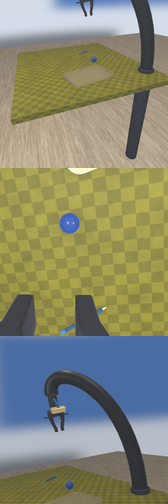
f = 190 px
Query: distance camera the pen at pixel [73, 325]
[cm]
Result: 47.7
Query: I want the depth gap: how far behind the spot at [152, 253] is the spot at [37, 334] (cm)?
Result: 9.4
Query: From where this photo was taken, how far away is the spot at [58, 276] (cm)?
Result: 44.5
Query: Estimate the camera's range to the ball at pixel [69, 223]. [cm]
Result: 36.0
